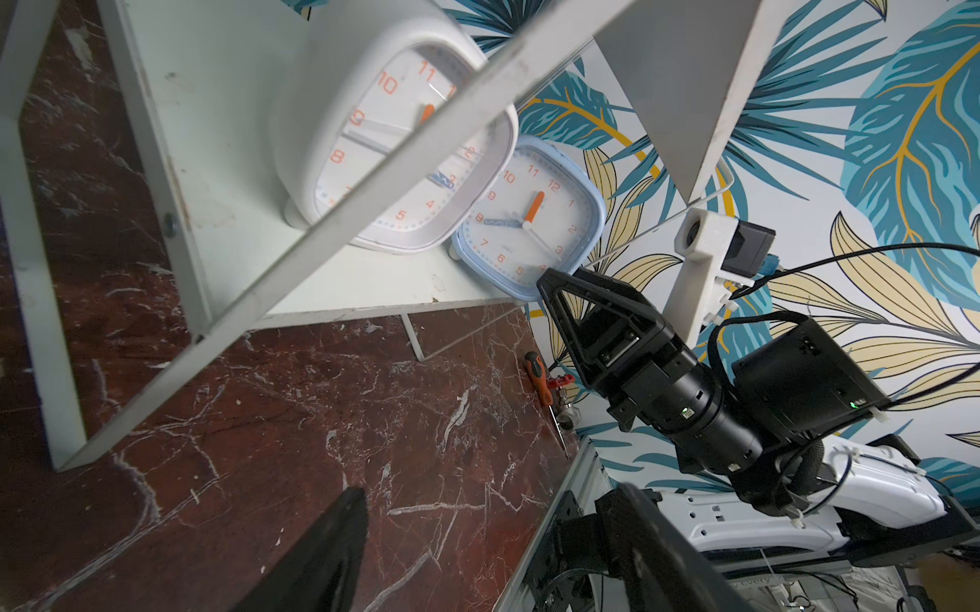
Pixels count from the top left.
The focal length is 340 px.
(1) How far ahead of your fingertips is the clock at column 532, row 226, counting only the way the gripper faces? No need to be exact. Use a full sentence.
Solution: Depth-wise, along the approach, the clock at column 532, row 226 lies in front of the fingers by 0.17 m.
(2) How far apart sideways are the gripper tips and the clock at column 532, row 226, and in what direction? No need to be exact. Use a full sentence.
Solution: The side offset from the fingertips to the clock at column 532, row 226 works out to 0.03 m right.
